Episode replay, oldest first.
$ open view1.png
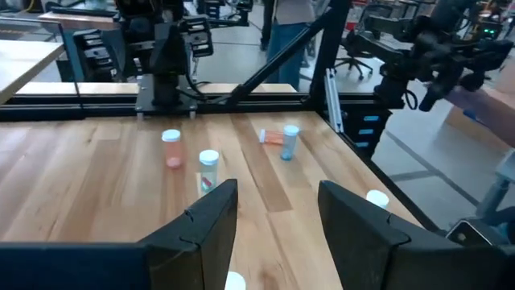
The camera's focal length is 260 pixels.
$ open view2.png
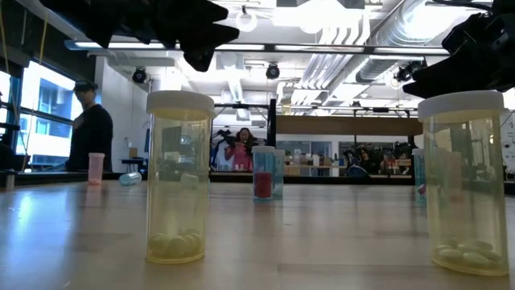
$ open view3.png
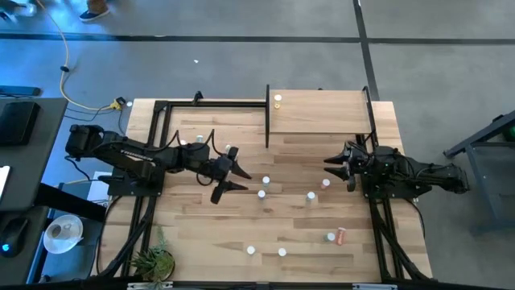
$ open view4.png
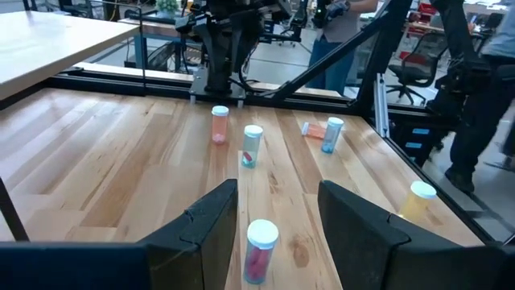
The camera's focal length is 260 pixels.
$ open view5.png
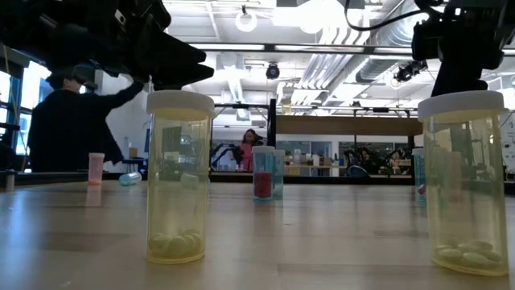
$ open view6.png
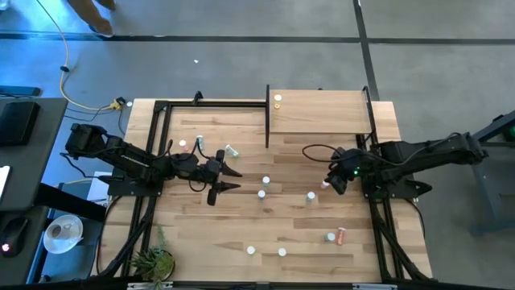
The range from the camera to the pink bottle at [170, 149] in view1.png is 40.5cm.
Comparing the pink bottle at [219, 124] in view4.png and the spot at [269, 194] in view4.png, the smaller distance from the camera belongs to the spot at [269, 194] in view4.png.
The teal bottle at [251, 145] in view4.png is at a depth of 38.5cm.
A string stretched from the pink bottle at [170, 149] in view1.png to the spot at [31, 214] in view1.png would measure 18.8cm.
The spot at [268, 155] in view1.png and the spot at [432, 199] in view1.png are 168.6cm apart.
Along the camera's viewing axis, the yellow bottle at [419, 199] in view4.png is 31.3cm out.
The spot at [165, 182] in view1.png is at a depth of 39.7cm.
